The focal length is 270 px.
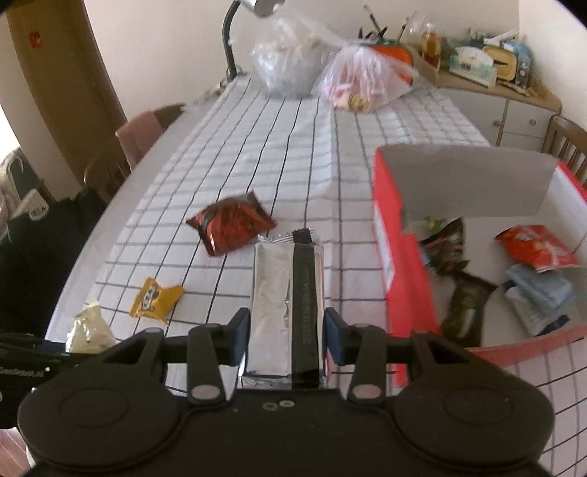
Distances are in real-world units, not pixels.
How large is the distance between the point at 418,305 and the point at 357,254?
152 millimetres

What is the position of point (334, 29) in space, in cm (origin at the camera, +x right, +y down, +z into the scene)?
(16.9, -82.1, 76.0)

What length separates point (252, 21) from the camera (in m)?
0.745

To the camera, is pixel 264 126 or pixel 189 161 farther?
pixel 264 126

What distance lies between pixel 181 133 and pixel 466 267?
27.21 inches

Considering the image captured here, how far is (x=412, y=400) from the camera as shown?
0.050 meters

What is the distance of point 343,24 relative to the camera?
0.739 m

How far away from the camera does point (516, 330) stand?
0.671 ft

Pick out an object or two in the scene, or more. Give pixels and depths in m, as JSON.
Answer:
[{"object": "red box", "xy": [399, 257], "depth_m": 0.208}, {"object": "desk lamp", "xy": [227, 38], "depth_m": 0.689}, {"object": "cluttered cabinet", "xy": [488, 73], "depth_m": 0.566}, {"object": "long silver foil pack", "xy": [284, 300], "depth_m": 0.123}]

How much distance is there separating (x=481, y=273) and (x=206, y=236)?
32.6cm

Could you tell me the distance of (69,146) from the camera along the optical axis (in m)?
1.521

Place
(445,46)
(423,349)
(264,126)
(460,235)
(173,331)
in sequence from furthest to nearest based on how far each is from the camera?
(445,46), (264,126), (173,331), (460,235), (423,349)

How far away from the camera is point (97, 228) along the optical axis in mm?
431

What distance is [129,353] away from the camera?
7.1 cm

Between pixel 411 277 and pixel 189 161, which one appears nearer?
pixel 411 277

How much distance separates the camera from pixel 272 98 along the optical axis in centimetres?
67.8

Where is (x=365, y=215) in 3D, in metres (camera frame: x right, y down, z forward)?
(0.099, -0.045, 0.342)

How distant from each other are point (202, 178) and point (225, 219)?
194 mm
